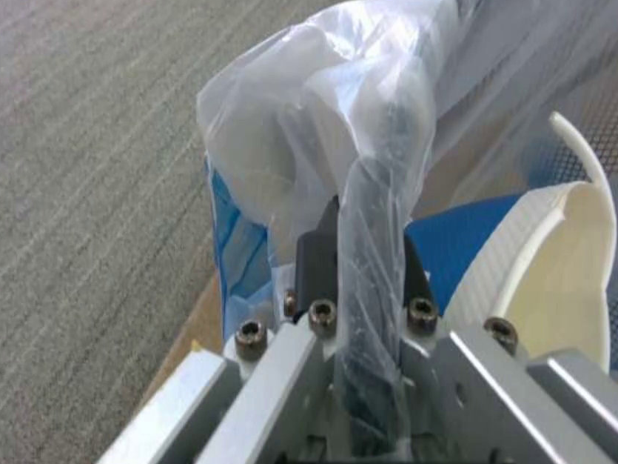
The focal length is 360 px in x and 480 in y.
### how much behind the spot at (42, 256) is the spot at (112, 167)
93 millimetres

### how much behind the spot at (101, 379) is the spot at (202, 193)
152 millimetres

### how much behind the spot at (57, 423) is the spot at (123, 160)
206 millimetres

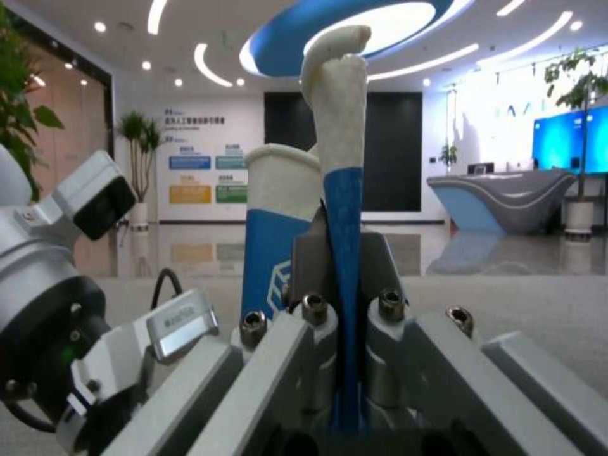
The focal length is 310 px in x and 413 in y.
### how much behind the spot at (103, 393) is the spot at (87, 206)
33 millimetres

